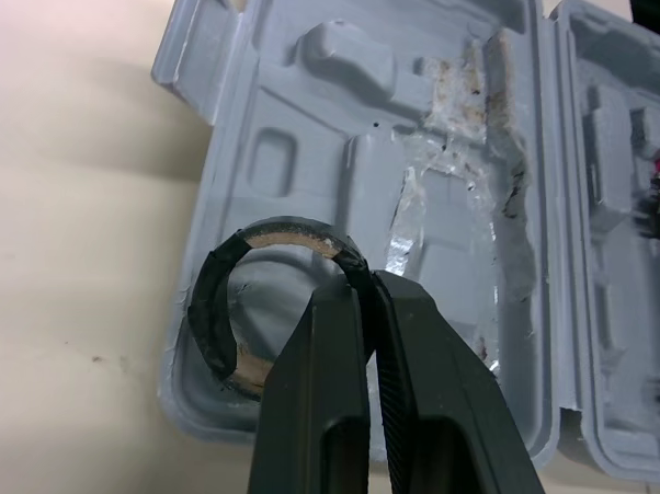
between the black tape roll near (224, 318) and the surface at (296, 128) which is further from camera Farther: the surface at (296, 128)
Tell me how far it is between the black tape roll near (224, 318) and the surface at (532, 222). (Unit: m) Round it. About 0.12m apart.
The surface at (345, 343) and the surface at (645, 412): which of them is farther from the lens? Farther: the surface at (645, 412)
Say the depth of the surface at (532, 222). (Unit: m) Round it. Depth: 0.16m.
